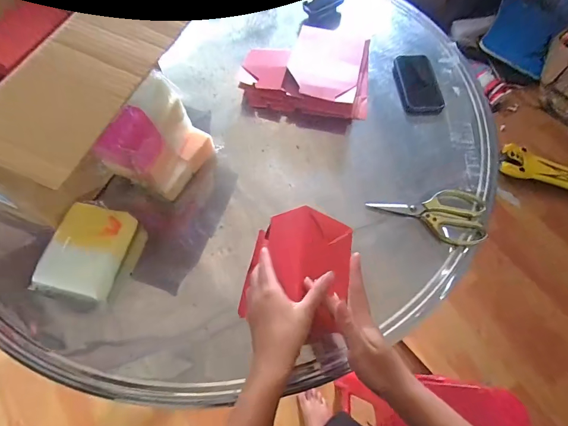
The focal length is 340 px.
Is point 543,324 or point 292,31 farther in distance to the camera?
point 543,324

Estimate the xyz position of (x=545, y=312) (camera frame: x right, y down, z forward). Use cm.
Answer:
(105.0, 40.2, 136.3)

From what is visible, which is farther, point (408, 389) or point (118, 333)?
point (118, 333)

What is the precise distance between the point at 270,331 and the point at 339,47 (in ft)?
2.20

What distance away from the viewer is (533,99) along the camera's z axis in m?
1.74

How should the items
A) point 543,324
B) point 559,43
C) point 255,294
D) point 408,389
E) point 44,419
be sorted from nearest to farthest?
point 408,389, point 255,294, point 44,419, point 543,324, point 559,43

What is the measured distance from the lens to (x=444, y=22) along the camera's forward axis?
2085 millimetres

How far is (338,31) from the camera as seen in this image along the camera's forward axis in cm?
85.6

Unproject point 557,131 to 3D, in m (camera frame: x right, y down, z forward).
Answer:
(1.264, -0.378, 1.575)

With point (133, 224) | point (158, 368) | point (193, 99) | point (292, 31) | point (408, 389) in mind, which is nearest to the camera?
point (408, 389)

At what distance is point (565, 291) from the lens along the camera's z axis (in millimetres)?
1479

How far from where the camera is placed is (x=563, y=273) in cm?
147.7

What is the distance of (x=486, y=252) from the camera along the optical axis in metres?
1.30

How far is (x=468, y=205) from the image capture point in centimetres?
62.8

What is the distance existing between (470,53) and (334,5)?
154.5 centimetres

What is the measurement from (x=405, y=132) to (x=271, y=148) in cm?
28.5

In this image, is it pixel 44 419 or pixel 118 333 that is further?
pixel 44 419

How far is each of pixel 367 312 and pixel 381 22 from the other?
2.546ft

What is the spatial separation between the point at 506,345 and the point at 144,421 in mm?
1307

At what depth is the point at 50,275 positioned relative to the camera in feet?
1.70

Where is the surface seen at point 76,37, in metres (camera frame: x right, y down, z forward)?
(-0.272, -0.231, 0.449)

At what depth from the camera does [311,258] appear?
44.2cm

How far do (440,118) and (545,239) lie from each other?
3.882 feet
